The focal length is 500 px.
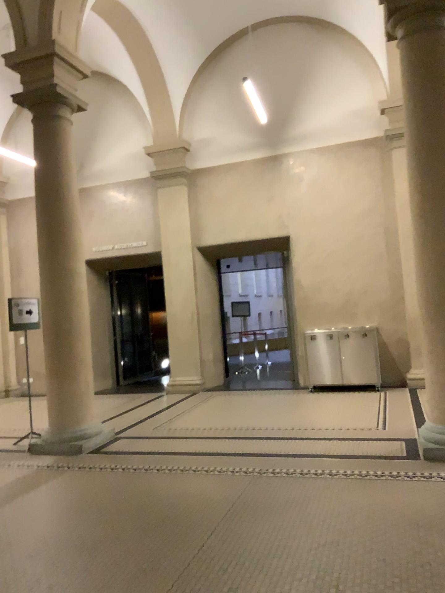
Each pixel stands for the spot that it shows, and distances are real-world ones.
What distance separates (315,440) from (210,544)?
2.14 metres

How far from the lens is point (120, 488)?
4230 millimetres

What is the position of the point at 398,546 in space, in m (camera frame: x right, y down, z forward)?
(1.04, 1.51, 2.92)

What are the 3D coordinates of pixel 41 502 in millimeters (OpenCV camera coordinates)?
(-1464, 1732, 4039)

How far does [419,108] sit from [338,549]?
12.5 feet

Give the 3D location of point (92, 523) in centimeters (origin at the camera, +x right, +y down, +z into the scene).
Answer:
(-92, 168, 356)

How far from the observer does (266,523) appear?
10.9 feet

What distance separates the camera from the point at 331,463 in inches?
175

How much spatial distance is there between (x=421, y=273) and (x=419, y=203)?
2.20 feet

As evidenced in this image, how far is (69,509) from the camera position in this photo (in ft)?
12.6

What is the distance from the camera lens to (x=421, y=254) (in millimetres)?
4758

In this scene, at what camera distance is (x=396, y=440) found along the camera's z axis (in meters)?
4.79

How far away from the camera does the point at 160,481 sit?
4328mm

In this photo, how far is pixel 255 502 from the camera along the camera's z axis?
3.68m

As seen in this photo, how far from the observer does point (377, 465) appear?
4.30 meters
